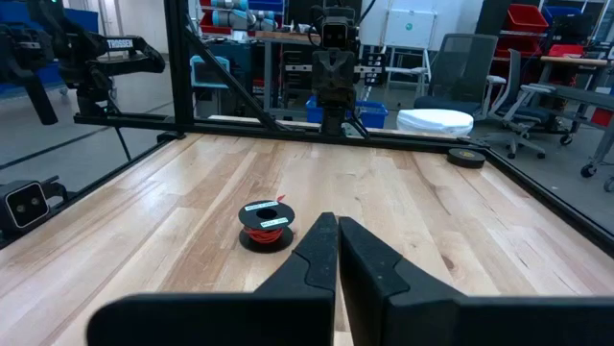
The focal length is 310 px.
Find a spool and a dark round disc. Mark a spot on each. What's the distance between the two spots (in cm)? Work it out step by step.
Spool: at (267, 215), depth ≈ 38.4 cm
Dark round disc: at (463, 158), depth ≈ 66.3 cm
Offset across the image ≈ 39.4 cm
Depth offset = 66.3 - 38.4 = 27.9 cm
Total distance = sqrt(offset across the image^2 + depth offset^2) = sqrt(39.4^2 + 27.9^2) = 48.3 cm
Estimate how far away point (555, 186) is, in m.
2.482
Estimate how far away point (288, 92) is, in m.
3.191
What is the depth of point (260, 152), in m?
0.661
